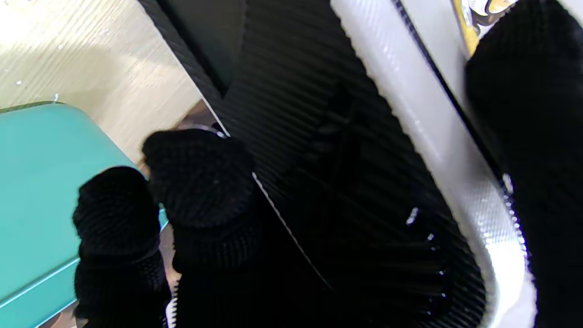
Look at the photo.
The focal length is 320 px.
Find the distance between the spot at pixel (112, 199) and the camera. 8.2 centimeters
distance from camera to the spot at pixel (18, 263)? 20.0 centimeters
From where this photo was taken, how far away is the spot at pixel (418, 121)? 6.5 centimeters
